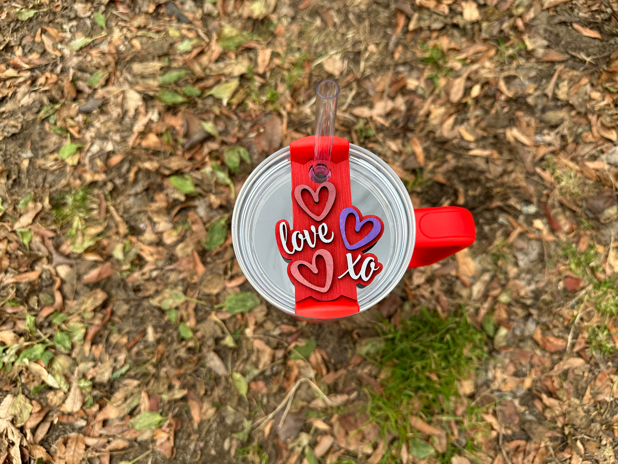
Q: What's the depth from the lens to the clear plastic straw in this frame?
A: 0.276 metres
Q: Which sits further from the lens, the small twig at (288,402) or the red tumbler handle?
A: the small twig
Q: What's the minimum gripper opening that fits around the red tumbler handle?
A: 0.032 metres
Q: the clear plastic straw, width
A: 0.010 metres
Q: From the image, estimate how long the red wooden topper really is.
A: 0.102 metres
